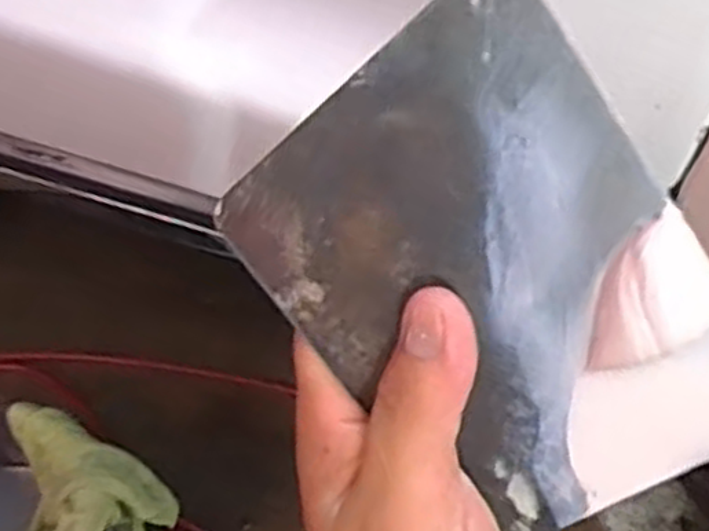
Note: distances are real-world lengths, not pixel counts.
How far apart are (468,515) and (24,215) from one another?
1.075 metres

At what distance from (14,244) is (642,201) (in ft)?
3.618

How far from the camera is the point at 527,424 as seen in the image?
0.257m

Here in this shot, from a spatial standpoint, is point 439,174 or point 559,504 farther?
point 559,504

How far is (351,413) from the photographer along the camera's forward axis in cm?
25.4

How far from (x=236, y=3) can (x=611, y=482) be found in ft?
0.910

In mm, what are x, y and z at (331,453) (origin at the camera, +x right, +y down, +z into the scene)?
(-6, 50, 253)

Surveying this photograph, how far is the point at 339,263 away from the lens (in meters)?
0.245

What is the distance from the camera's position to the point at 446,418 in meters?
0.238

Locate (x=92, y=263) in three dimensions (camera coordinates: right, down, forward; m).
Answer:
(-0.344, -0.003, 1.264)

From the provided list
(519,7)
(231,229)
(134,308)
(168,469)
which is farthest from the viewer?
(134,308)

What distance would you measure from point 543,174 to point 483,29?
0.125 feet

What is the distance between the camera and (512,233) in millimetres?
241

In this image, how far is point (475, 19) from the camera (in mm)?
224

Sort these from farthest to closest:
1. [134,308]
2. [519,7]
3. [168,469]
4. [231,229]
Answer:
[134,308] > [168,469] > [231,229] > [519,7]

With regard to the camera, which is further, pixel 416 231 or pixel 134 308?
pixel 134 308

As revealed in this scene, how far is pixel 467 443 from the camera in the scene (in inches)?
10.23

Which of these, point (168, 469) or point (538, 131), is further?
point (168, 469)

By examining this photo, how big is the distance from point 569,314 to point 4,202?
3.509 feet

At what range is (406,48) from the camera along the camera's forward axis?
22.7cm

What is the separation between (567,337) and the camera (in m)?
0.247

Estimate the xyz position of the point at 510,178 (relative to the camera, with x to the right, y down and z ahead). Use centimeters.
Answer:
(3.9, -2.2, 23.6)

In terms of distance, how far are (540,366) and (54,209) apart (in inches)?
42.09
